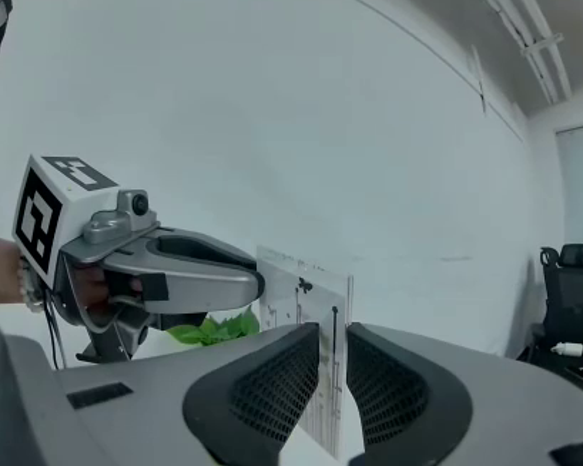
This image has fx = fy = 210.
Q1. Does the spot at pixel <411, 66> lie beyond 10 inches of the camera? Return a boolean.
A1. true

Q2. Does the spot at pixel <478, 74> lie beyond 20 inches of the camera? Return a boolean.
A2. true

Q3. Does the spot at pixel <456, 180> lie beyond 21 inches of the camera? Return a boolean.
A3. true

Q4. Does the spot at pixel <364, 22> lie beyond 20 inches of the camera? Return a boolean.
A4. true

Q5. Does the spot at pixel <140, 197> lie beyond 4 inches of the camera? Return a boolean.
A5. true

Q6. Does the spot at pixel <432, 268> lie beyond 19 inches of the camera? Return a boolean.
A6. true

